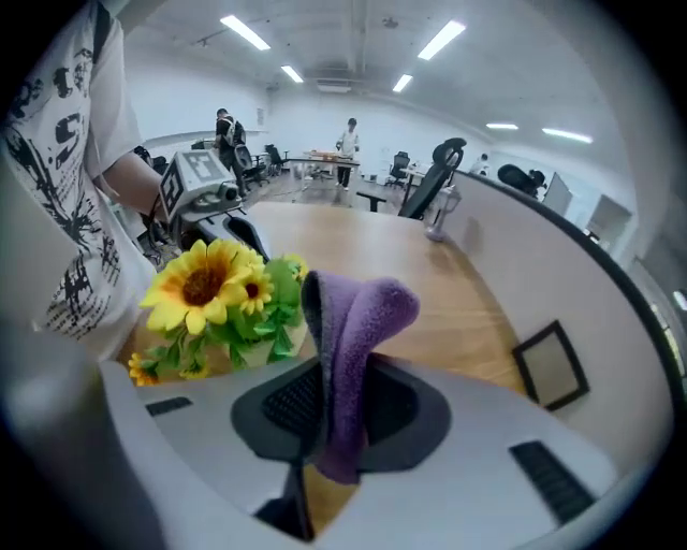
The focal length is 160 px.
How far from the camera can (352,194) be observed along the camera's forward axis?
3.302m

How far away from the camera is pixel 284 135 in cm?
369.9

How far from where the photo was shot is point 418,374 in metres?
0.066

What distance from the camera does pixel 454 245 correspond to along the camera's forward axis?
508 mm

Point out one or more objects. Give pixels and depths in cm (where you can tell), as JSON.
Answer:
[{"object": "cloth", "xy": [354, 318], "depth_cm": 8.6}, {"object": "sunflower", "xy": [203, 284]}]

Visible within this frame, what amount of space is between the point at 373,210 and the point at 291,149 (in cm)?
446.0

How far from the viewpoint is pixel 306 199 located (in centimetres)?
284.8

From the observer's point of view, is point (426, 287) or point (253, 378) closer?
point (253, 378)

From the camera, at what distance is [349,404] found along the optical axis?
0.257ft

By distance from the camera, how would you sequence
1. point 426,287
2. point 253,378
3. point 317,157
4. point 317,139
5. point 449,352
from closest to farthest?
point 253,378 → point 449,352 → point 426,287 → point 317,157 → point 317,139

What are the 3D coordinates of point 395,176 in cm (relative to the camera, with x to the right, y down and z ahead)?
(153.8, -280.4, 429.5)

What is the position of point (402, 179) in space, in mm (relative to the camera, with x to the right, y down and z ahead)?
(1762, -2758, 4370)

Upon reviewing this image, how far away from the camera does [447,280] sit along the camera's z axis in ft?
1.183

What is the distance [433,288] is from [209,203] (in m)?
0.431

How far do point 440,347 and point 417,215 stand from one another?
2.099 ft

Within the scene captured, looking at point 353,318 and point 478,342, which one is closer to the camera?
point 353,318

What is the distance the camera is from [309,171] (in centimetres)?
396.8

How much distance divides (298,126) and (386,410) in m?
5.547
